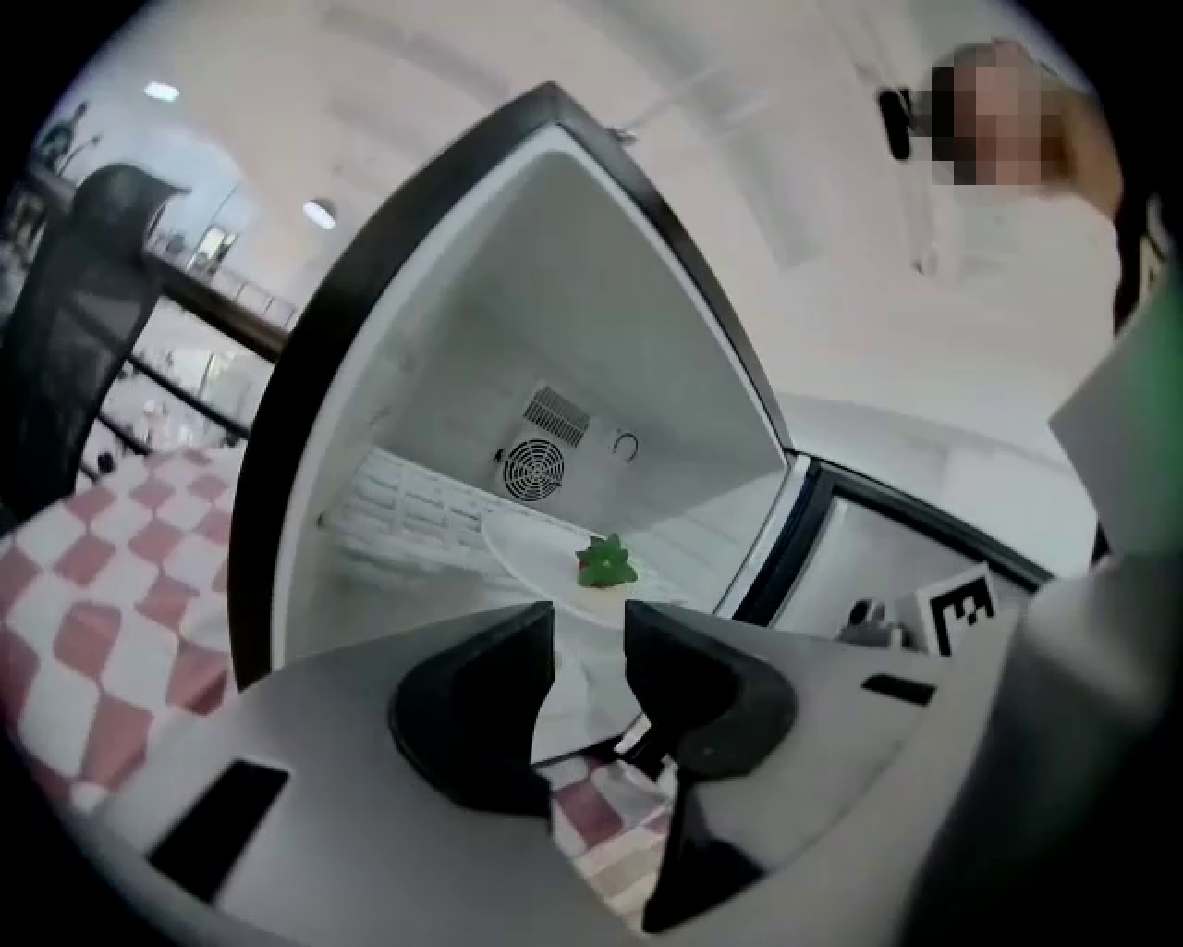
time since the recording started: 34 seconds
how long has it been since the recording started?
34 seconds
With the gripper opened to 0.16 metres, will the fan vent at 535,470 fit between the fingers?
yes
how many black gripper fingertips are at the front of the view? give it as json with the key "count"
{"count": 2}
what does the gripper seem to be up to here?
moving a small item in or out of a mini fridge
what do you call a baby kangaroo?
a baby kangaroo is called a joey.
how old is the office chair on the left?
can't tell the chair's age from the photo.
